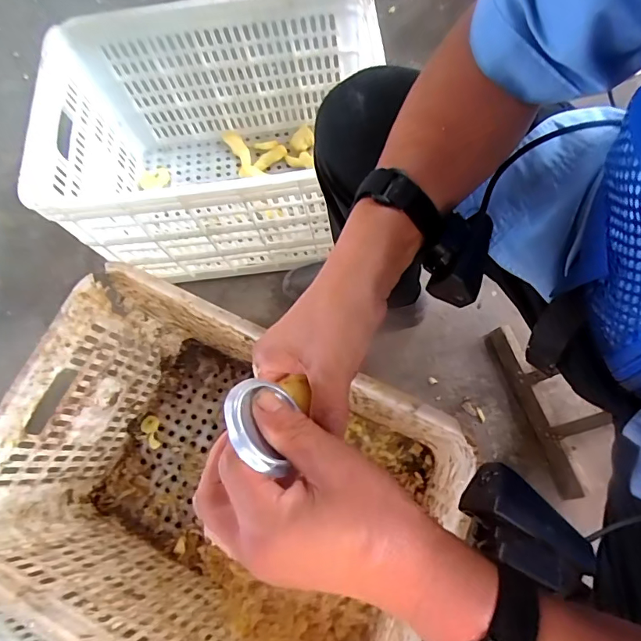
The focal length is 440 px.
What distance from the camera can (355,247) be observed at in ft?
0.93

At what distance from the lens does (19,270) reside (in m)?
0.92

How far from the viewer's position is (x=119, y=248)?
0.74 metres

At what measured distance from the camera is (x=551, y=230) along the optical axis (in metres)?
0.36

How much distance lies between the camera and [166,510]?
0.74m

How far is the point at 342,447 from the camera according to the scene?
0.784ft

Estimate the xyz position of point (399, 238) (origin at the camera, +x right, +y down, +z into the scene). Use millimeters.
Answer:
(54, -55, 296)

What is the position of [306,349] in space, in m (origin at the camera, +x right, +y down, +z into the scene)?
(-0.009, 0.018, 0.281)

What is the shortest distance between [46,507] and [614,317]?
2.394ft

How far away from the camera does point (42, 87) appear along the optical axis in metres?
0.69

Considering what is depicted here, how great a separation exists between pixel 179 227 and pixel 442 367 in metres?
0.49

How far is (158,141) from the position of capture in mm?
933

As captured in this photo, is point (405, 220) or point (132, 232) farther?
point (132, 232)

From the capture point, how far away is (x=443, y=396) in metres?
0.76

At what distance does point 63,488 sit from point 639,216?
761mm

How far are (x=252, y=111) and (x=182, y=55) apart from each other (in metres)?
0.17

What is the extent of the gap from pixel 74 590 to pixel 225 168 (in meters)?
0.74

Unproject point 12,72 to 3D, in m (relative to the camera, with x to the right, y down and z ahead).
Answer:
(-0.699, -0.566, 1.037)

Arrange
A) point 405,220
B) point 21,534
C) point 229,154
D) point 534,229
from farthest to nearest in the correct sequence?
1. point 229,154
2. point 21,534
3. point 534,229
4. point 405,220

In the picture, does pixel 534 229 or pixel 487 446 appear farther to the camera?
pixel 487 446

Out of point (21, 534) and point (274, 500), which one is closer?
point (274, 500)

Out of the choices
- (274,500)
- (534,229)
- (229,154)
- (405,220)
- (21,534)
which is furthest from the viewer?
(229,154)

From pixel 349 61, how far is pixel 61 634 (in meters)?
0.88
